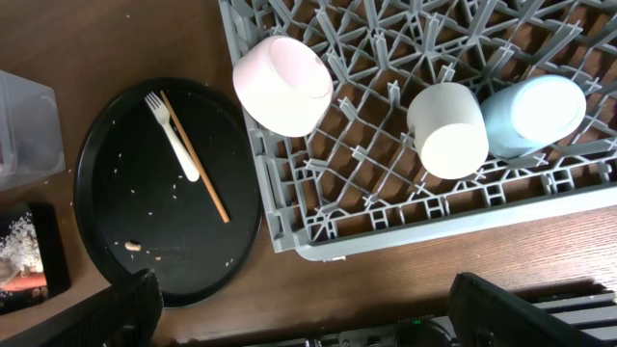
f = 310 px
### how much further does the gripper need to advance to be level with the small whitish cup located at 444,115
~20.8cm

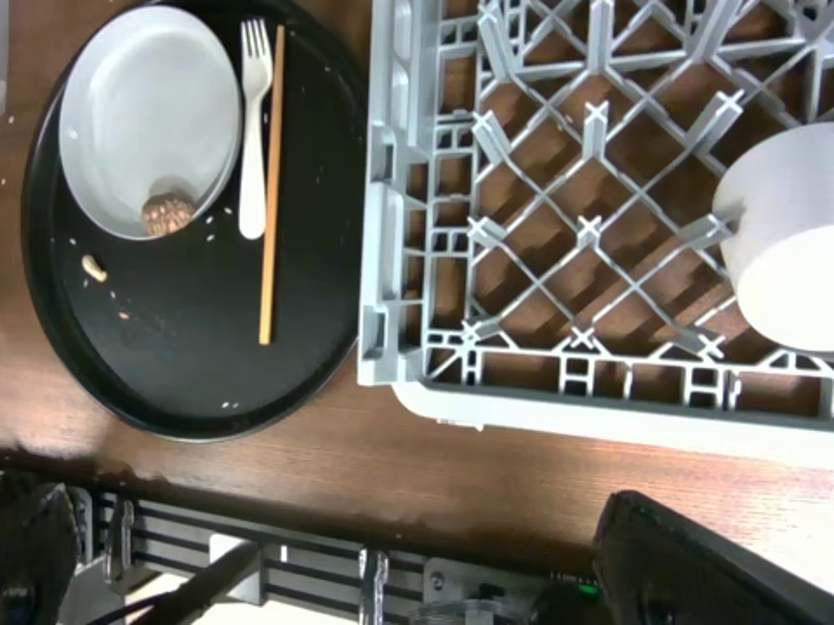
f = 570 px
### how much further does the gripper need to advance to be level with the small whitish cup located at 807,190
~15.4cm

